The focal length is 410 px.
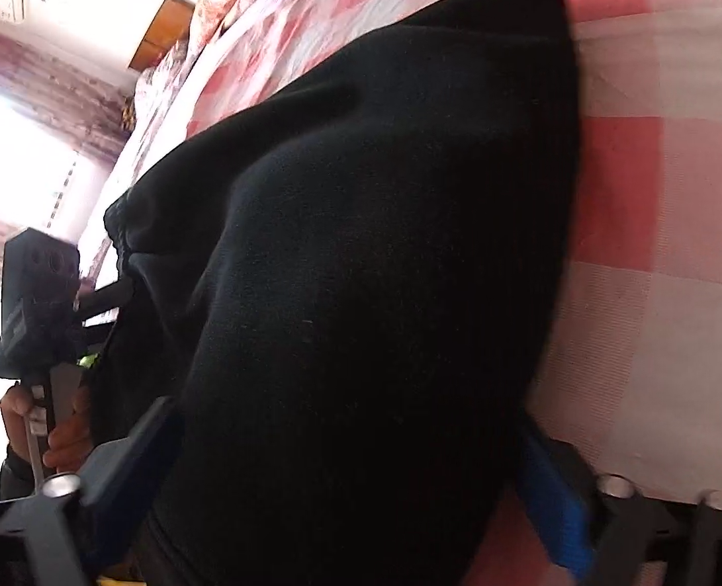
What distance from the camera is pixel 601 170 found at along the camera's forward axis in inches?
4.61

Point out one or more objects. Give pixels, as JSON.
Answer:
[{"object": "elastic waistband", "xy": [122, 238]}]

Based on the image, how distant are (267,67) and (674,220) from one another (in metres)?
0.44

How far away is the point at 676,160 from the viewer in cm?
9.8

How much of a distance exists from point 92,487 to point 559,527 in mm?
97

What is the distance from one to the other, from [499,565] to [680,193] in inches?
4.98

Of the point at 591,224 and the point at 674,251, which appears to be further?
the point at 591,224

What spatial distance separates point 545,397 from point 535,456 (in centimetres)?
3.1

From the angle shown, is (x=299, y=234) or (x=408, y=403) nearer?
(x=408, y=403)

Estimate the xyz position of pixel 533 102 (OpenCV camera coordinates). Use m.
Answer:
(0.057, -0.063, 0.116)

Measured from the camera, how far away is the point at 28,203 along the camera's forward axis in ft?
9.69

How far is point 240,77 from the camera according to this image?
48.3cm

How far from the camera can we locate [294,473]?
106mm

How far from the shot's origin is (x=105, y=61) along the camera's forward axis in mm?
2929

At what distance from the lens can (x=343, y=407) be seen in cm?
10.5

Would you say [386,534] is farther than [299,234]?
No

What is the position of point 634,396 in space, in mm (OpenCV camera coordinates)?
(78, 29, 94)

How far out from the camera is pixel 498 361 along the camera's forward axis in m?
0.10
